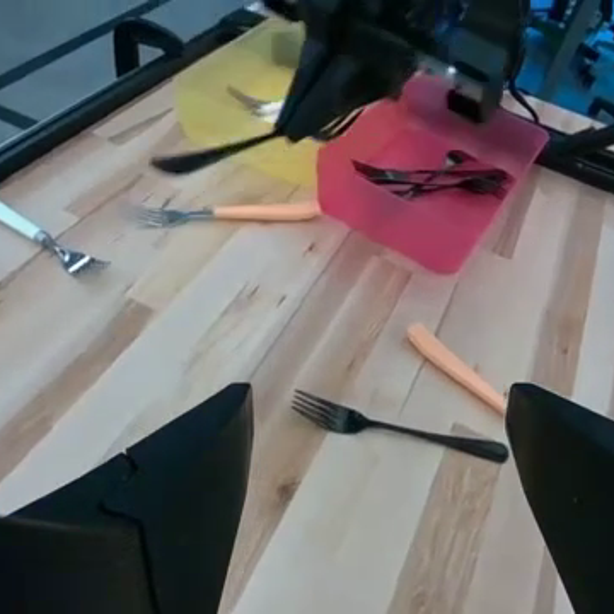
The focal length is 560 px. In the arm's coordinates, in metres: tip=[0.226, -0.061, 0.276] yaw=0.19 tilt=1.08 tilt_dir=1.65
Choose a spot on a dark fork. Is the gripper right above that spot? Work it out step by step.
Dark fork: at (338, 418)
Spot straight below the gripper: below the image
Gap right in the image ~ 0.051 m
Gap up in the image ~ 0.165 m
Image right, in the arm's axes = (cos(yaw), sin(yaw)) = (cos(0.19), sin(0.19)) = (0.982, 0.189)
Image up, in the arm's axes = (-sin(yaw), cos(yaw)) = (-0.189, 0.982)
Move = gap right * image right + gap up * image up = 0.051 * (0.982, 0.189) + 0.165 * (-0.189, 0.982) = (0.019, 0.172) m
Goal = tip + move = (0.226, -0.061) + (0.019, 0.172) = (0.245, 0.111) m
Length of the move = sqrt(0.019**2 + 0.172**2) = 0.173 m
Lined up (within 0.02 m)? 0.173 >= 0.02, so no
